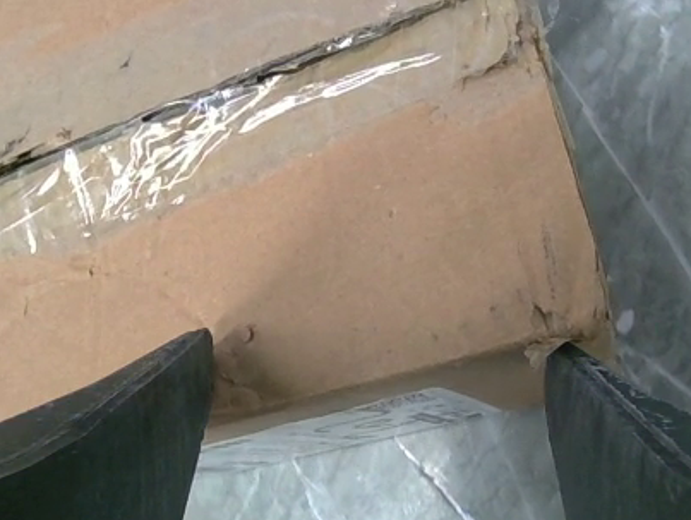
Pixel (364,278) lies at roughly 14.5 cm from the camera.
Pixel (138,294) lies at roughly 16.8 cm from the camera.
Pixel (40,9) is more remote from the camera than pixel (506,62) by 6.3 cm.
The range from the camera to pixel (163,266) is 16.7 cm.
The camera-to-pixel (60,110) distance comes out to 19.2 cm.
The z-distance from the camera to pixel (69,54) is 19.7 cm.
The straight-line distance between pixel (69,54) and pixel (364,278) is 11.5 cm.
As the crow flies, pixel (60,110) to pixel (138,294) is 6.2 cm.
